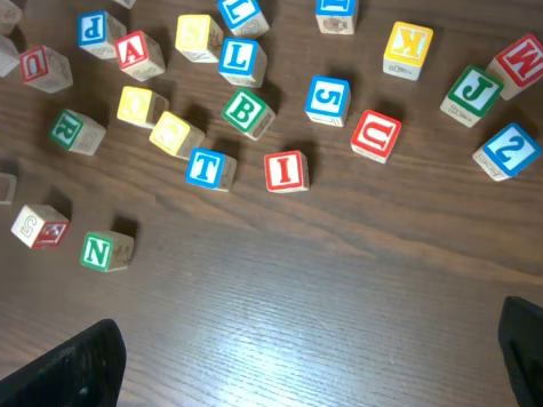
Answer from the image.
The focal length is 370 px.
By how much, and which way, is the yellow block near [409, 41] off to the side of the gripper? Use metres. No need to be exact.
right by 0.08
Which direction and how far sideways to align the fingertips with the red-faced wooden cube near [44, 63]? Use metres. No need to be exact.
left by 0.24
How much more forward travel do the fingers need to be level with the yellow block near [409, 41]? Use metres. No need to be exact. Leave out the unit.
0.23
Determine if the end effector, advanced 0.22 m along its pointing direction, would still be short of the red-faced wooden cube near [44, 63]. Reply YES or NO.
YES
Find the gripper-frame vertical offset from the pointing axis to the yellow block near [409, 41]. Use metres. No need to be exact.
up by 0.07
